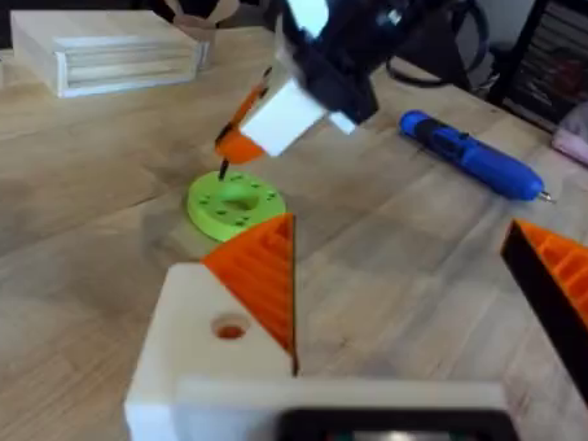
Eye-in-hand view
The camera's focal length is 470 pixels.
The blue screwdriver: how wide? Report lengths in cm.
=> 4.6 cm
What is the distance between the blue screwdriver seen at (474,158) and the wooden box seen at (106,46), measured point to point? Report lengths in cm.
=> 48.4 cm
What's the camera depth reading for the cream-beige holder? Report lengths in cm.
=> 64.6 cm
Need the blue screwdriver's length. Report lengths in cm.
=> 23.3 cm
